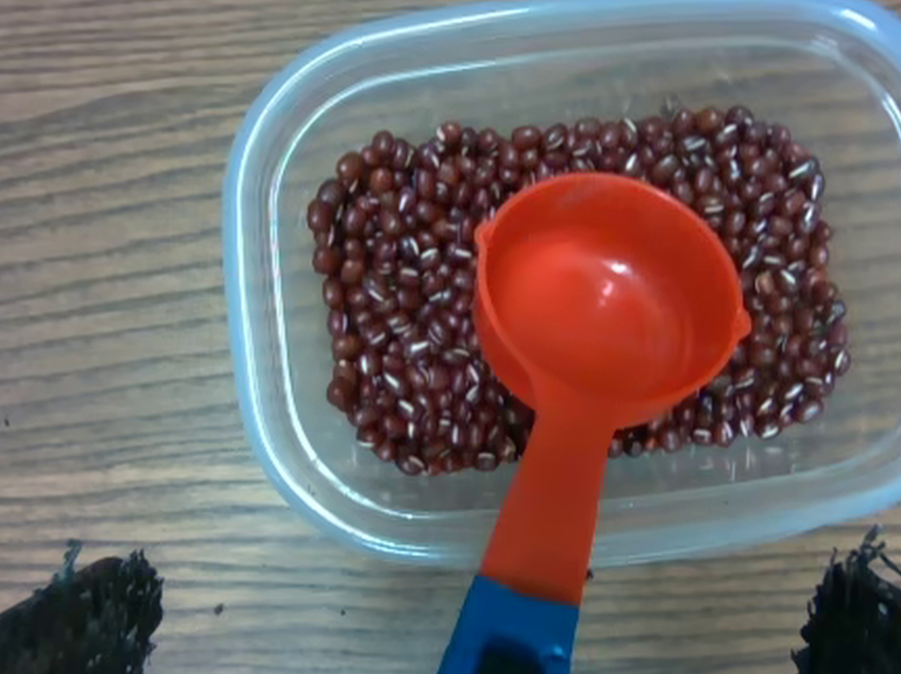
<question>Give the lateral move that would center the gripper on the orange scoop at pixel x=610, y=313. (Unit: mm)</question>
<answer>Right by 31 millimetres</answer>
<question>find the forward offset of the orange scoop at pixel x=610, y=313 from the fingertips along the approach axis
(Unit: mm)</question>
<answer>92 millimetres</answer>
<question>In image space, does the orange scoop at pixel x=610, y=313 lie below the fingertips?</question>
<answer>No</answer>
